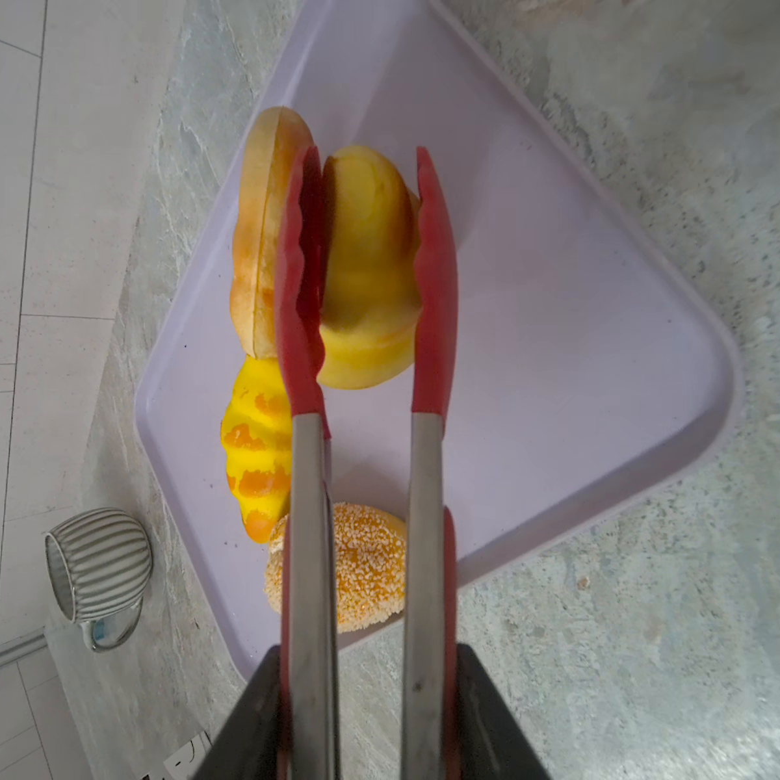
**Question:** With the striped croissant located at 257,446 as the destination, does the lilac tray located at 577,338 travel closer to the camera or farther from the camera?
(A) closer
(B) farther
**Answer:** (B)

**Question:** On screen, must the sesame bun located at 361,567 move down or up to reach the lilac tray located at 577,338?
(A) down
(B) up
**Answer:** (B)

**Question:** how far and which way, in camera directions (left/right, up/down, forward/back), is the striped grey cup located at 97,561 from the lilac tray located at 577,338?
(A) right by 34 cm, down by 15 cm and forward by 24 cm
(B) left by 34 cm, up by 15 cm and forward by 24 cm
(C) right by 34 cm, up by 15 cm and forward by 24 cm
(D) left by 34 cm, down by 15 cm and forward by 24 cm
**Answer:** (D)

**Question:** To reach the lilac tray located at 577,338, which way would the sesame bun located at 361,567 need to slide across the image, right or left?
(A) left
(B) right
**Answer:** (B)

